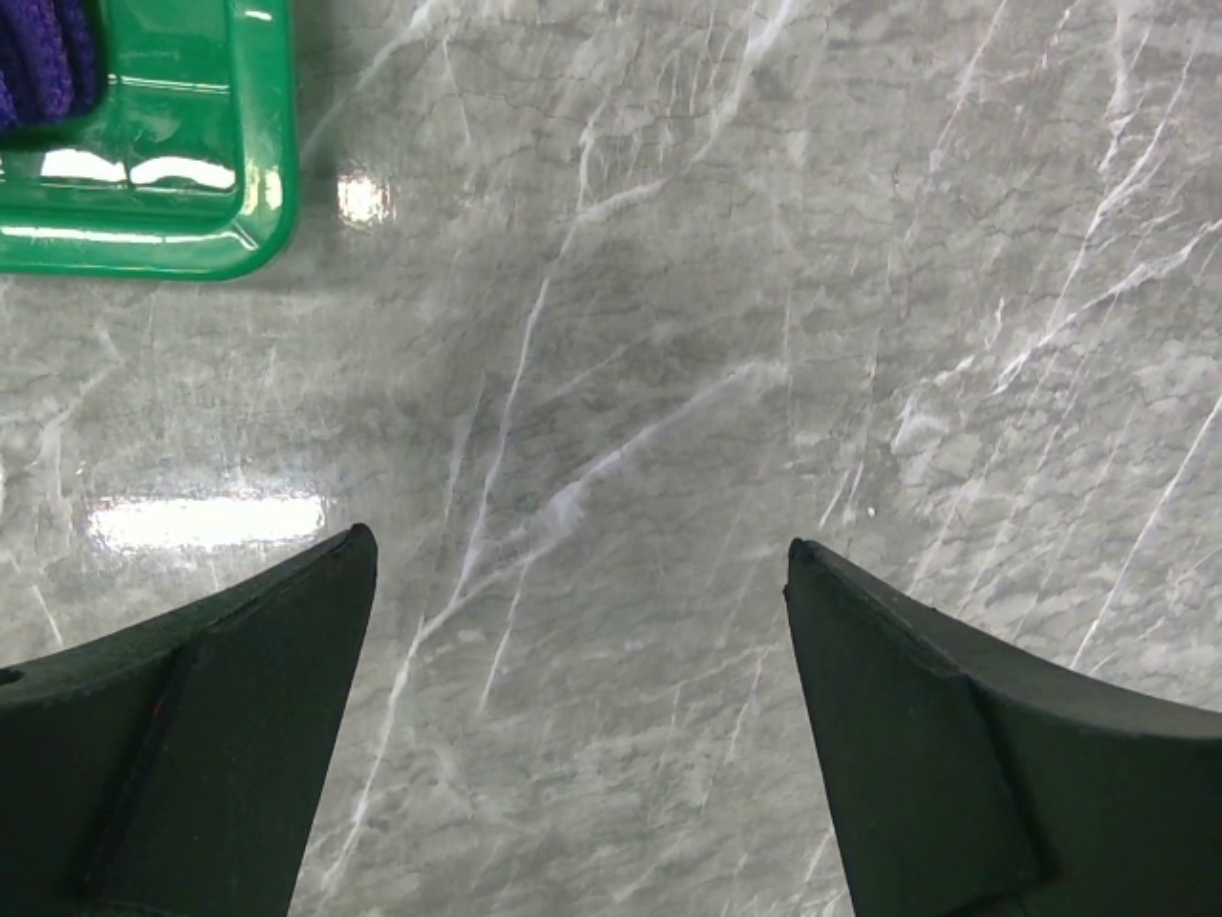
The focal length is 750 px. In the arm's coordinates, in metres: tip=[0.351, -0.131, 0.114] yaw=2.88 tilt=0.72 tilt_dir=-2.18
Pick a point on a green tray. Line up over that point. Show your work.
Green tray: pixel (172, 182)
Where the gripper would land: (503, 453)
Gap right in the image ~ -0.089 m
Gap up in the image ~ 0.080 m
Image right, in the arm's axes = (cos(yaw), sin(yaw)) = (cos(2.88), sin(2.88)) = (-0.966, 0.259)
Image up, in the arm's axes = (-sin(yaw), cos(yaw)) = (-0.259, -0.966)
Move = gap right * image right + gap up * image up = -0.089 * (-0.966, 0.259) + 0.080 * (-0.259, -0.966) = (0.065, -0.100) m
Goal = tip + move = (0.351, -0.131) + (0.065, -0.100) = (0.416, -0.231) m
Distance to move = sqrt(0.065**2 + (-0.100)**2) = 0.119 m
Lined up before moving (within 0.02 m)? 0.119 >= 0.02, so no
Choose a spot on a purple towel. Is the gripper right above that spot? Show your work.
Purple towel: pixel (48, 52)
Where the gripper would land: (503, 453)
Gap right in the image ~ -0.108 m
Gap up in the image ~ 0.106 m
Image right, in the arm's axes = (cos(yaw), sin(yaw)) = (cos(2.88), sin(2.88)) = (-0.966, 0.259)
Image up, in the arm's axes = (-sin(yaw), cos(yaw)) = (-0.259, -0.966)
Move = gap right * image right + gap up * image up = -0.108 * (-0.966, 0.259) + 0.106 * (-0.259, -0.966) = (0.077, -0.130) m
Goal = tip + move = (0.351, -0.131) + (0.077, -0.130) = (0.428, -0.261) m
Distance to move = sqrt(0.077**2 + (-0.130)**2) = 0.151 m
Lined up (within 0.02 m)? 0.151 >= 0.02, so no
